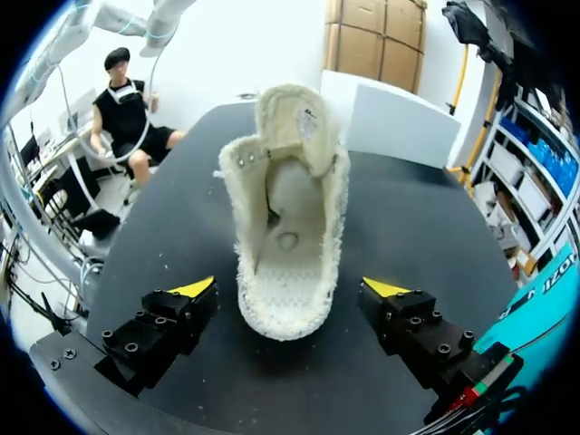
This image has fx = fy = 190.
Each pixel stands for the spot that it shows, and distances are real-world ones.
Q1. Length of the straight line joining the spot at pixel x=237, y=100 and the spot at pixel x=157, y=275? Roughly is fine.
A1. 140 cm

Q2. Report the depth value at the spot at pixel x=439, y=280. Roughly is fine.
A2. 17 cm

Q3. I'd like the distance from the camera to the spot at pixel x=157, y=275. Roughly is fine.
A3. 16 cm

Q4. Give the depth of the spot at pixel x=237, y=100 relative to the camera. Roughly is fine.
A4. 119 cm

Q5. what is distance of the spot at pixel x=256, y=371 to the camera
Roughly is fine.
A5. 11 cm

